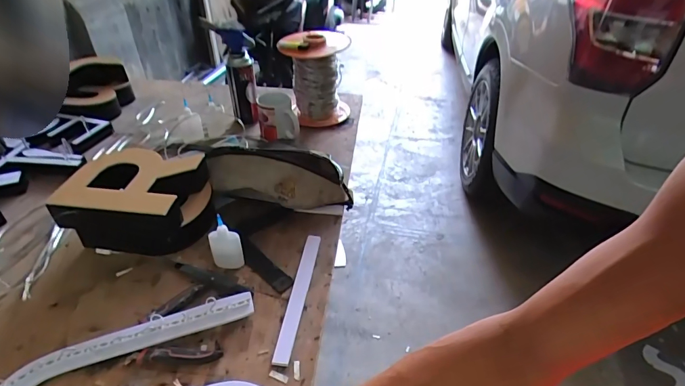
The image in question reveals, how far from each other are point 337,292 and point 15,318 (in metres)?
1.093

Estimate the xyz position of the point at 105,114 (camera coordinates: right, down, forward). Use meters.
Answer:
(-0.639, -0.211, 1.029)

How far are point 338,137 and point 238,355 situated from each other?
59.1cm

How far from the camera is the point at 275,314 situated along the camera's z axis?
54.6cm

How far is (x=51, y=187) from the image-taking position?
788 mm

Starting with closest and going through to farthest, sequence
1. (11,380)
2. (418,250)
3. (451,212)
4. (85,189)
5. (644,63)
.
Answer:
(11,380) < (85,189) < (644,63) < (418,250) < (451,212)

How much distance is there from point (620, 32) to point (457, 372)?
1183mm

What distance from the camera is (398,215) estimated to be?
76.10 inches

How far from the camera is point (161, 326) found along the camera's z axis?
0.503 m

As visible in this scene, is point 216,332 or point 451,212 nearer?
point 216,332

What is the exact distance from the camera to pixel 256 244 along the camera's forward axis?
25.51 inches

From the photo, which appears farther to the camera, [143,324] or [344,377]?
[344,377]

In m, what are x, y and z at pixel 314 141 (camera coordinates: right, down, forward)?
(-0.068, -0.124, 0.921)

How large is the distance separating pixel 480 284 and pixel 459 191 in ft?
2.237

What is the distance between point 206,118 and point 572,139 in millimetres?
1130

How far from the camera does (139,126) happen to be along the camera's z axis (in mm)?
972

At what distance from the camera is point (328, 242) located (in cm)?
65.7

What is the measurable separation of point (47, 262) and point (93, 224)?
0.362 ft

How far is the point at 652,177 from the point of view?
107.4cm

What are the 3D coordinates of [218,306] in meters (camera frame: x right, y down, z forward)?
(-0.171, 0.156, 0.525)

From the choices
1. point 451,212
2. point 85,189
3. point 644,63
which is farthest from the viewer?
point 451,212

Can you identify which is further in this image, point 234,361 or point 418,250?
point 418,250

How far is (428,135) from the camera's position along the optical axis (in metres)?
2.727
